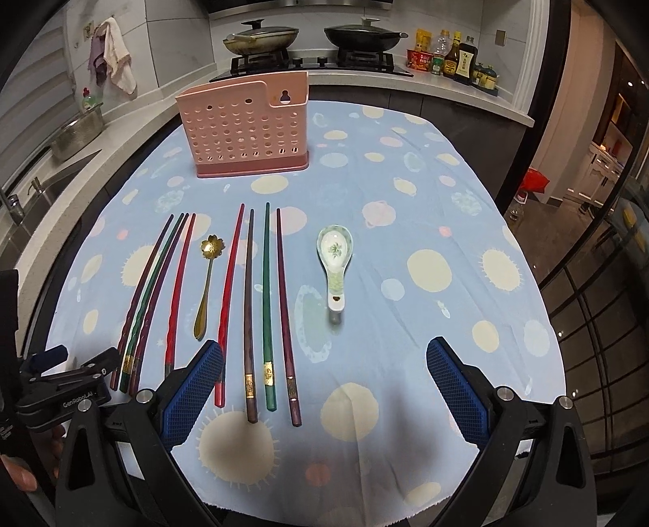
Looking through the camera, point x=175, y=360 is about 189 millimetres away.
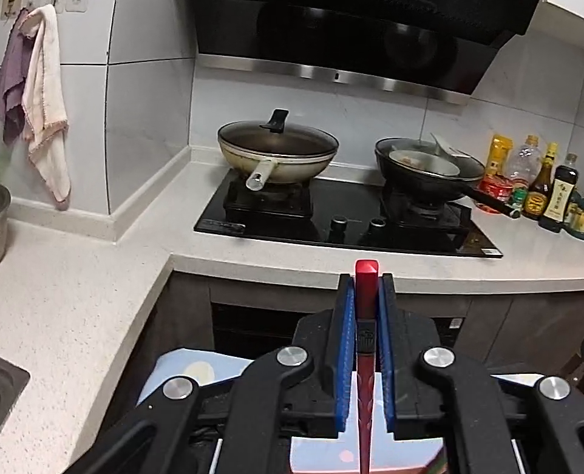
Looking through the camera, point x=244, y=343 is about 864 millimetres away.
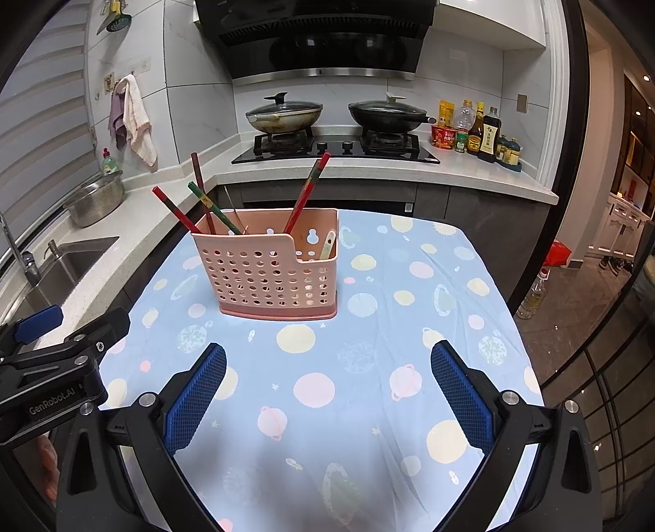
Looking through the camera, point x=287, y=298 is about 340 millimetres away.
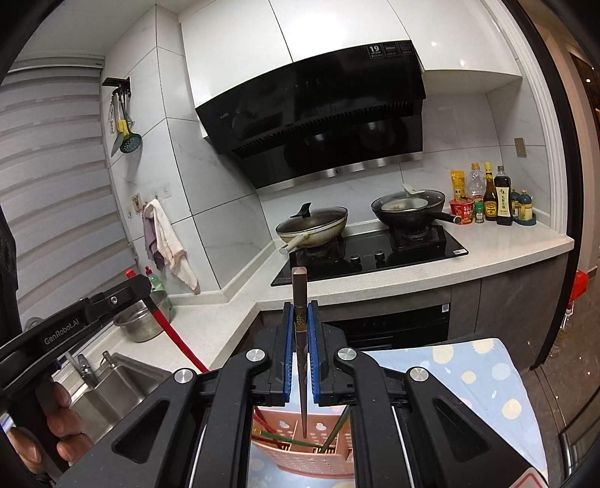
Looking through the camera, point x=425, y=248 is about 807 millimetres away.
